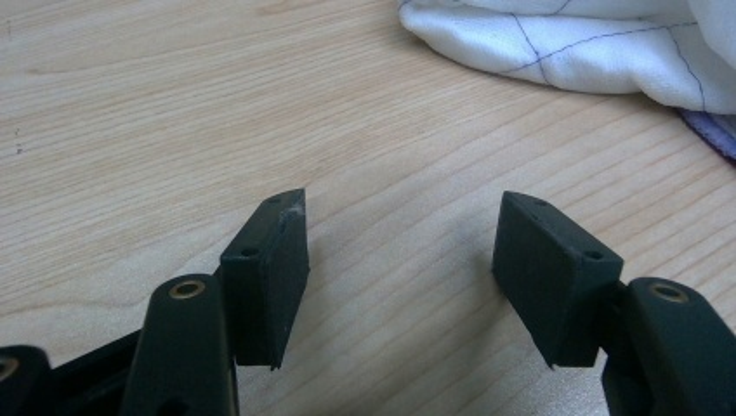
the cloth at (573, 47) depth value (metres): 0.13
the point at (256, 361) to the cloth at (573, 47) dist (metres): 0.14
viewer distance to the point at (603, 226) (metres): 0.11
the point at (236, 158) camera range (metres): 0.12
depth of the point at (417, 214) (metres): 0.12
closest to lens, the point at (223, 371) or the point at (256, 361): point at (223, 371)
